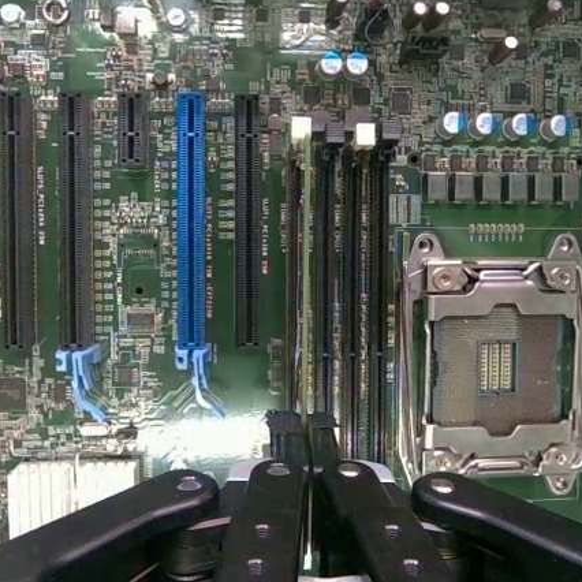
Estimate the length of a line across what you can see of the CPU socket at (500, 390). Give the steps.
Actual size ≈ 8.2 cm
Edges: (500, 474), (502, 259)
Apparent size = √((502 − 500)² + (474 − 259)²) = 215 px
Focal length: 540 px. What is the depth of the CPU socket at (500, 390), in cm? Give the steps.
Distance = focal length × actual size ÷ apparent size = 540 × 8.2 ÷ 215 = 20.6 cm
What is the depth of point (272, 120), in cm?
19.9
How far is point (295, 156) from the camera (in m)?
0.194
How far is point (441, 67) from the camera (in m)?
0.203
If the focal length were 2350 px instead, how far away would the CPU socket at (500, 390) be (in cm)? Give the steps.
Distance = focal length × actual size ÷ apparent size = 2350 × 8.2 ÷ 215 = 89.6 cm
